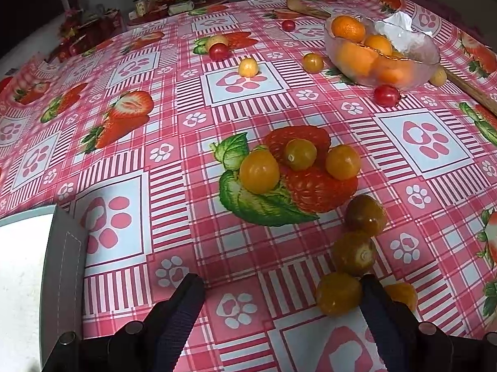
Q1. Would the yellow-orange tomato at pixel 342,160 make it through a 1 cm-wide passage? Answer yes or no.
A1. No

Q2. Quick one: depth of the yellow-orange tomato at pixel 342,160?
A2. Around 14.2 cm

